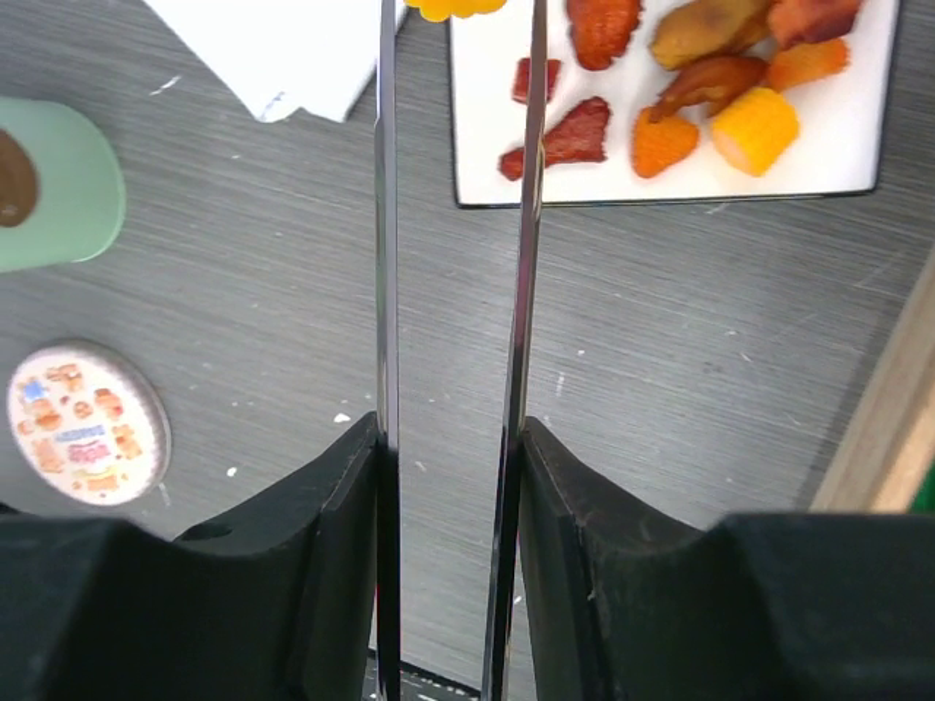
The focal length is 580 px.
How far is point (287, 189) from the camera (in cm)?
36.2
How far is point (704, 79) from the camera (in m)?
0.27
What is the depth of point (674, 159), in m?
0.29
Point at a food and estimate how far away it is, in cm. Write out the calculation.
Location: (716, 81)
Endpoints: (662, 92), (762, 80)
Span in pixels = sqrt((762 - 662)^2 + (92 - 80)^2) = 101 px
True span: about 4.9 cm
Depth = focal length * true span / span in pixels = 580 * 4.9 / 101 = 28.1 cm
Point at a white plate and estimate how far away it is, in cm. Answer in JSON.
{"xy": [836, 152], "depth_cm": 27.8}
